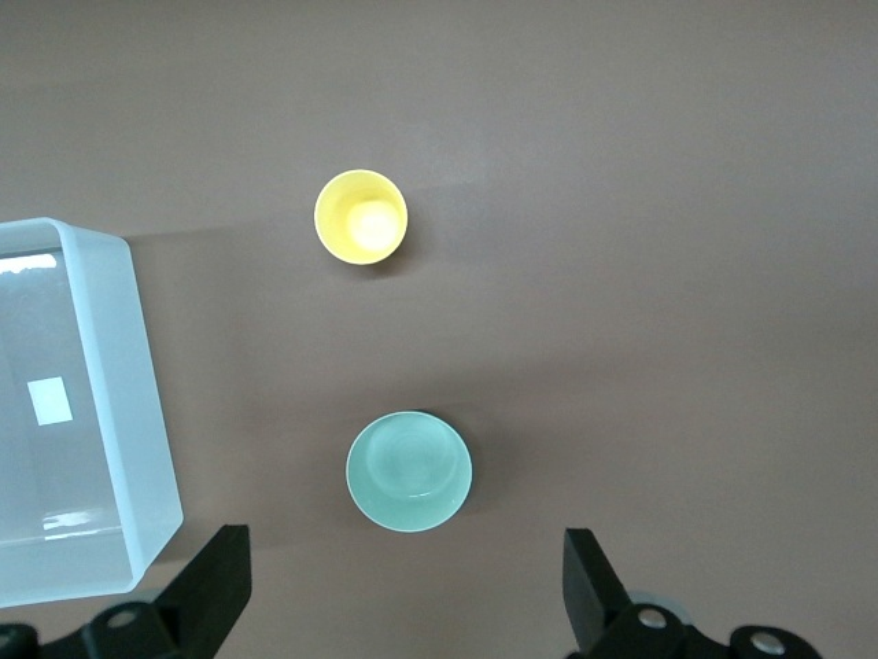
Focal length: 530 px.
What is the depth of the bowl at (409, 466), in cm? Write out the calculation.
Real size: about 12.4 cm
Edge pixels: (346, 471), (471, 471)
Apparent size = 471 - 346 = 125 px
Distance = focal length * real size / apparent size = 530 * 12.4 / 125 = 52.6 cm
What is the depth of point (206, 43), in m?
0.485
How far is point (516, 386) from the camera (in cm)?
53.8
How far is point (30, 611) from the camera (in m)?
0.577
